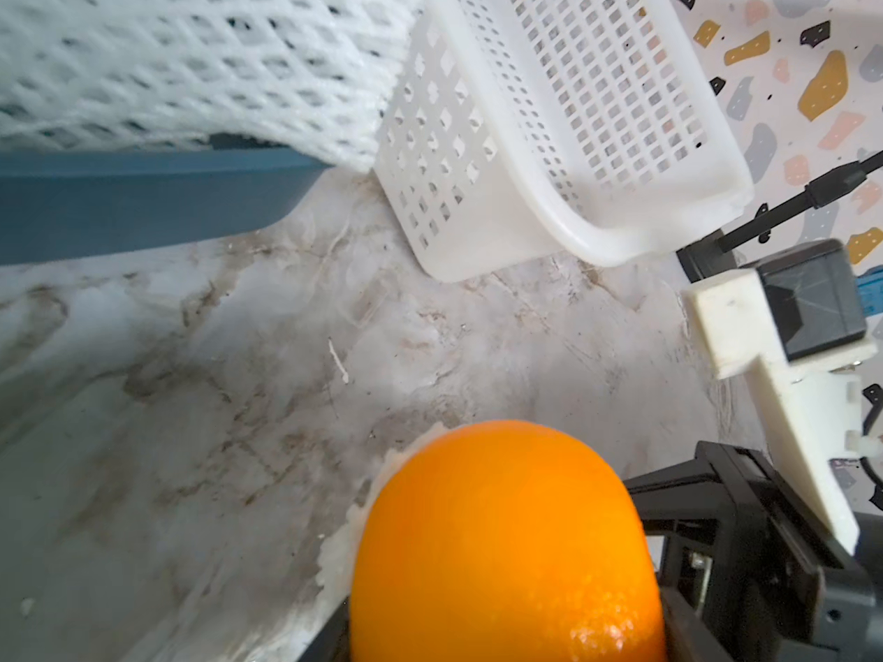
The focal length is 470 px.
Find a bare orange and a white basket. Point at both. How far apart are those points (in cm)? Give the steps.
Bare orange: pixel (507, 615), depth ≈ 6.9 cm
White basket: pixel (558, 140), depth ≈ 36.0 cm
Offset across the image ≈ 19.1 cm
Depth offset = 36.0 - 6.9 = 29.1 cm
Distance = √(offset across the image² + depth offset²) = √(19.1² + 29.1²) = 34.8 cm
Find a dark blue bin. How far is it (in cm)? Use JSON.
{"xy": [153, 204], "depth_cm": 12.4}
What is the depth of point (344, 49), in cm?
12.4
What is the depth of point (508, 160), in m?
0.139
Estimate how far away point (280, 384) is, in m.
0.176
